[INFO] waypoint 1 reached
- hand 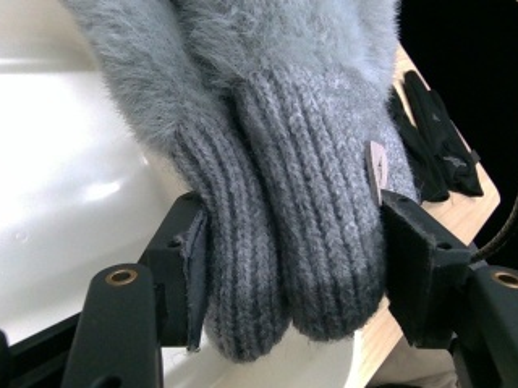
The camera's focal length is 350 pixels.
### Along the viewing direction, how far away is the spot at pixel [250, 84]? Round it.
It's roughly 3 inches from the lens.

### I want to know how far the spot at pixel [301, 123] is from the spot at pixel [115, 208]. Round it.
I'd say 7 inches.

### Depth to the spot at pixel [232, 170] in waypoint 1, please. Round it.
Maybe 3 inches.

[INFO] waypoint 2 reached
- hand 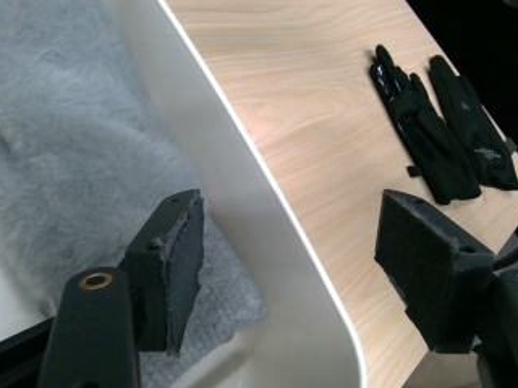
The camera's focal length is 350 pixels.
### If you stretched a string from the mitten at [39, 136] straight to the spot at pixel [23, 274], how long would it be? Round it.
approx 2 inches

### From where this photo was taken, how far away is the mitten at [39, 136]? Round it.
I'd say 6 inches.

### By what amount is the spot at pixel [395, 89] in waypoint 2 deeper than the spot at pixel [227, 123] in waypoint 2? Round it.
The gap is 10 inches.

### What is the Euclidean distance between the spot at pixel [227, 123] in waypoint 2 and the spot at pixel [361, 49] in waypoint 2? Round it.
Just about 14 inches.

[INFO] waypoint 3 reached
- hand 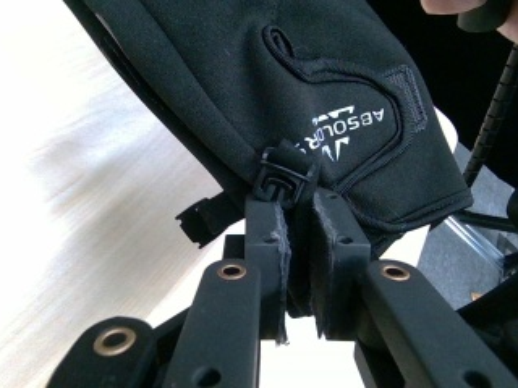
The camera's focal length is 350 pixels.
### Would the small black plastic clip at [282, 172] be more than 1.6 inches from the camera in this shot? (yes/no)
yes

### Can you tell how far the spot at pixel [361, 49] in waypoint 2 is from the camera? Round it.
Depth: 18 inches.

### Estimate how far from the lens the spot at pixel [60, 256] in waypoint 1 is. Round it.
Approximately 8 inches.

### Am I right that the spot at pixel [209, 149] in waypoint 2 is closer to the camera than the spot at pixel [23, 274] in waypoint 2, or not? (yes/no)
no

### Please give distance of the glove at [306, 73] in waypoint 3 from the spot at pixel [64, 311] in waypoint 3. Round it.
Approximately 6 inches.

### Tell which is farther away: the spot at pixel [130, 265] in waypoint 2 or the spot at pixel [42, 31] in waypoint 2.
The spot at pixel [42, 31] in waypoint 2 is further away.

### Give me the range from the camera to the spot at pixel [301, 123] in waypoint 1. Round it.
That's 3 inches.

